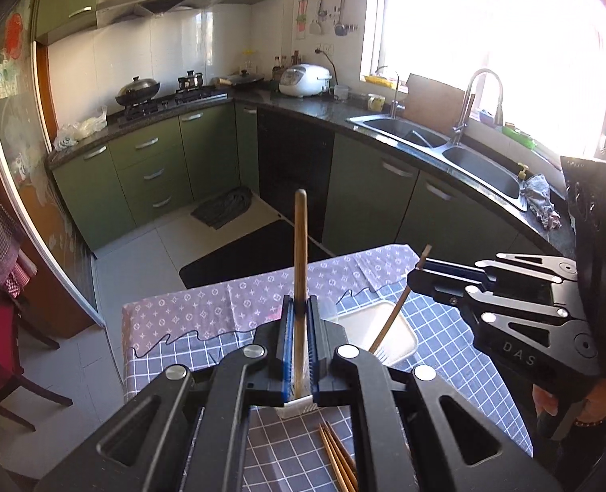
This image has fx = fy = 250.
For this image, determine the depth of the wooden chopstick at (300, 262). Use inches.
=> It's 4.7 in away.
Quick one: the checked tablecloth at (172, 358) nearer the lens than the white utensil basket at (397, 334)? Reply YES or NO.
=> NO
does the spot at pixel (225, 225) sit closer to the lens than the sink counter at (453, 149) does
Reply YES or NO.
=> NO
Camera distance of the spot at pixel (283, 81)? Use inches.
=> I'd say 50.5 in.
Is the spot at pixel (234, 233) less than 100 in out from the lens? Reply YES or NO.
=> YES
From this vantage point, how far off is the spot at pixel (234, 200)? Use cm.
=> It's about 182.1 cm away.
